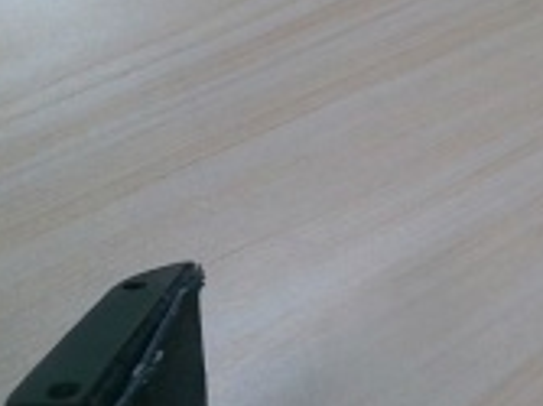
> Estimate depth: the spot at (469, 63). I need it in inches.
Close to 8.1 in.
> Is the spot at (414, 254) out past 5 in from the camera?
Yes.
> Quick one: the spot at (63, 60) or the spot at (180, 323), which is farther out from the camera?
The spot at (63, 60), I'd say.
